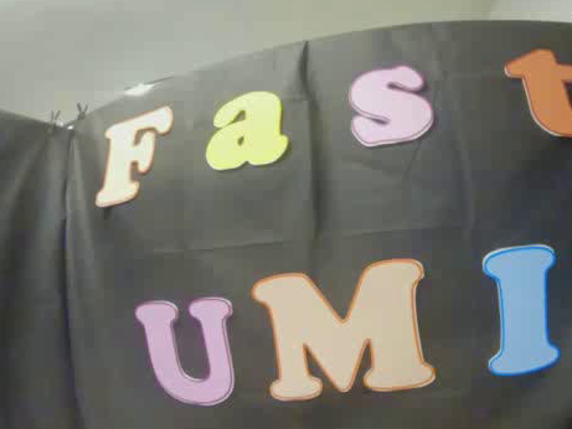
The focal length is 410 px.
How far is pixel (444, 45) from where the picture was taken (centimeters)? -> 86.8 cm
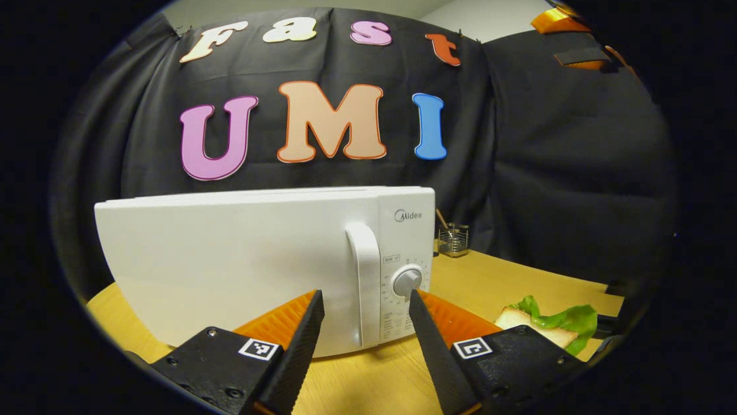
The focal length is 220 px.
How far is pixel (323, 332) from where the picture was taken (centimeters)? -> 18.9 cm
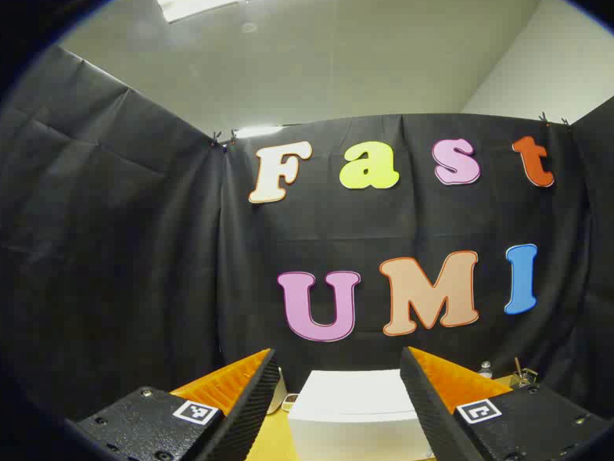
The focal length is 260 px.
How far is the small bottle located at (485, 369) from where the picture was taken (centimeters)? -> 57.9 cm
